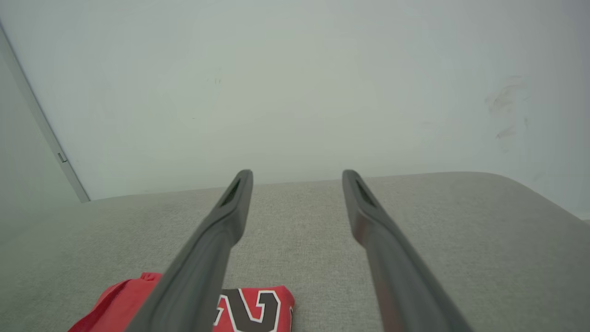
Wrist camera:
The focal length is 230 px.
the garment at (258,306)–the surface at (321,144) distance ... 19.6 inches
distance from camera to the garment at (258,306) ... 8.4 inches
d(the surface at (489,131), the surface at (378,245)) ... 28.2 inches
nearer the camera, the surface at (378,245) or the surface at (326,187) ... the surface at (378,245)
